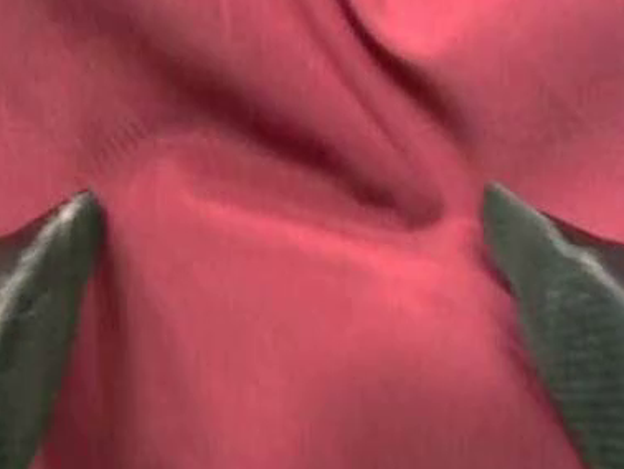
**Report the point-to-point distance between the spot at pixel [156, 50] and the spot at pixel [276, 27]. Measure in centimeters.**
~3.0 cm

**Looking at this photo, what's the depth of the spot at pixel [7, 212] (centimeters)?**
~12.3 cm

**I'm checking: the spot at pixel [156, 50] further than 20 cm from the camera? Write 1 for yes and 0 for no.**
0

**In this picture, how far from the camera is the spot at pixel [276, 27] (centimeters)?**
~13.3 cm

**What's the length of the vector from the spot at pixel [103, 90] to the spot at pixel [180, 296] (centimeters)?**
~4.4 cm

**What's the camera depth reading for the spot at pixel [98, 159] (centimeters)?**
~12.9 cm

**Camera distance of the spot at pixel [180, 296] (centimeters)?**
~12.4 cm

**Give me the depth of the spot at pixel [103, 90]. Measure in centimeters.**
~12.8 cm

